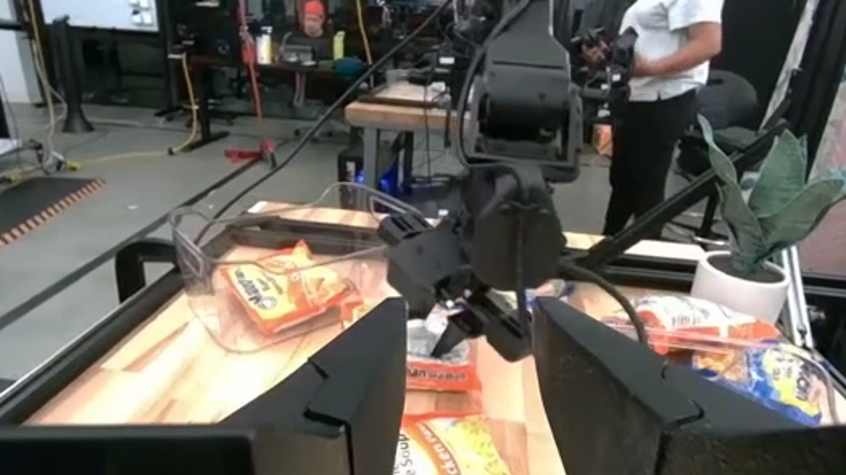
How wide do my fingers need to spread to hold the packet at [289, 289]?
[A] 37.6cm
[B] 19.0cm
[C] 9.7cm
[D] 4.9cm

C

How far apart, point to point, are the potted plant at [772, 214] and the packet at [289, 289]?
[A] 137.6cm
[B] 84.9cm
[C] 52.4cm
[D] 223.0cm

C

